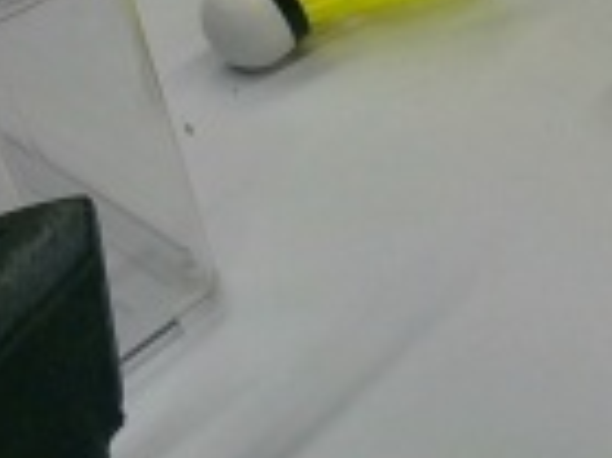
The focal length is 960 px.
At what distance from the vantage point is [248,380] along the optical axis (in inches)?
7.36

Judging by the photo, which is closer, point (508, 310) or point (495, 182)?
point (508, 310)

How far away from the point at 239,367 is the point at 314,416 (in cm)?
2.1

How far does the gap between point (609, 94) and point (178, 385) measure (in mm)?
133

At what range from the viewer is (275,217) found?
225 mm

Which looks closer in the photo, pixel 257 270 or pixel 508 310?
pixel 508 310

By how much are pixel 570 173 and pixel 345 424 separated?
0.284ft

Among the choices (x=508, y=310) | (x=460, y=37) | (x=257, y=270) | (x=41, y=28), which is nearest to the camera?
(x=41, y=28)

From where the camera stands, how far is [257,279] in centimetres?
21.0

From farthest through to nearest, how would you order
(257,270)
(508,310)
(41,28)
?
1. (257,270)
2. (508,310)
3. (41,28)

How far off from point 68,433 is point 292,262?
0.409 feet

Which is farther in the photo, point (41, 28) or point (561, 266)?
point (561, 266)

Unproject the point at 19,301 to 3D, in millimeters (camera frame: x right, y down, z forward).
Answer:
(-24, 6, 85)

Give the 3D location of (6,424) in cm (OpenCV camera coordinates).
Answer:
(-2.4, 1.6, 8.0)

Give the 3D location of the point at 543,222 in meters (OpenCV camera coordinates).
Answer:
(0.053, -0.001, 0.209)

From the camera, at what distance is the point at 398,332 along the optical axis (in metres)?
0.190

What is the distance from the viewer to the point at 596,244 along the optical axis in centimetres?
20.0

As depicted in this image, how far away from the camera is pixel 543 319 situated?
0.186m

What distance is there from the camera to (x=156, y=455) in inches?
6.96

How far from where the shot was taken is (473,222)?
21.3 centimetres

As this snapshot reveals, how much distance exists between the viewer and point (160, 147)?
0.180 metres

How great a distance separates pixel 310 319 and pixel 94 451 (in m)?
0.105
